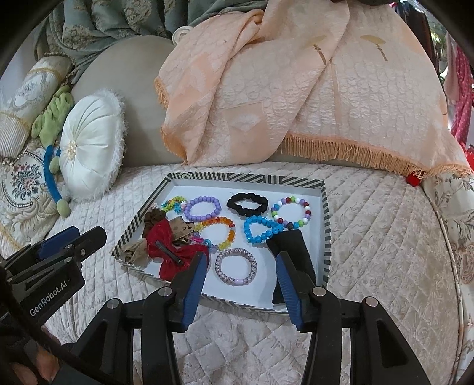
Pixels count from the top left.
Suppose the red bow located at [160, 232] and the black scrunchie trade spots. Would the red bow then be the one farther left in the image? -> no
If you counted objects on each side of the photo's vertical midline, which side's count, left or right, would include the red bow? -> left
